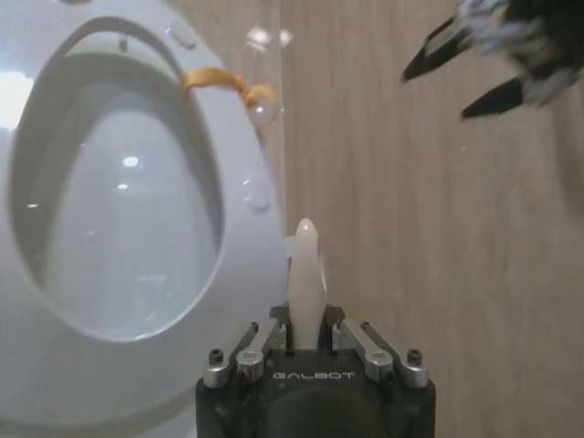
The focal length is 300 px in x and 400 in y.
How much distance separates the camera from pixel [326, 199] (inches)? Format: JSON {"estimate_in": 31.9}
distance pixel [422, 378] and pixel [350, 186]
Give it in inches. Format: JSON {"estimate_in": 25.2}
Please identify which of pixel [422, 378] and pixel [514, 184] is nearest the camera. Format: JSON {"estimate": "pixel [422, 378]"}
What's the depth to pixel [350, 186] (inches)? Format: JSON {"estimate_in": 29.3}
Between pixel [317, 123] and pixel [360, 244], which is at greater depth? Format: JSON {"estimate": "pixel [317, 123]"}
Say whether pixel [76, 296] is located less than 29 inches from the camera that shot this. Format: JSON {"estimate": true}
